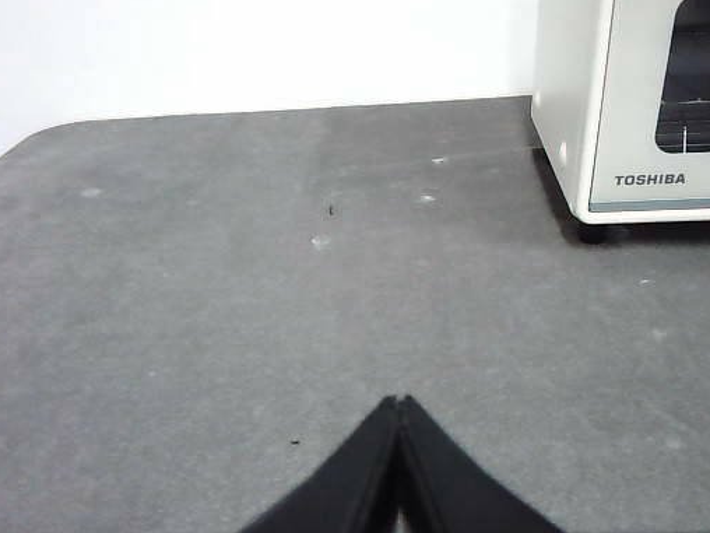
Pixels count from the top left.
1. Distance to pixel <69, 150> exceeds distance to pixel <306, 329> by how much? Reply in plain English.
Roughly 300 millimeters farther from the camera.
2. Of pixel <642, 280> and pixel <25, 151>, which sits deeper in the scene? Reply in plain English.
My answer is pixel <25, 151>.
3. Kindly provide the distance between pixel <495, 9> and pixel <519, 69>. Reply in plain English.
Roughly 68 millimeters in a straight line.
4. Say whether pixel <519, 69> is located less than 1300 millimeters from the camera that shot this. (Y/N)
Y.
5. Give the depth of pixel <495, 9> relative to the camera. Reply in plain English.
661 millimeters or so.
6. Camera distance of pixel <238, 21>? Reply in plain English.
Somewhere near 683 millimeters.
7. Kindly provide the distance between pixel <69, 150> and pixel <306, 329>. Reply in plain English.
approx 424 millimeters
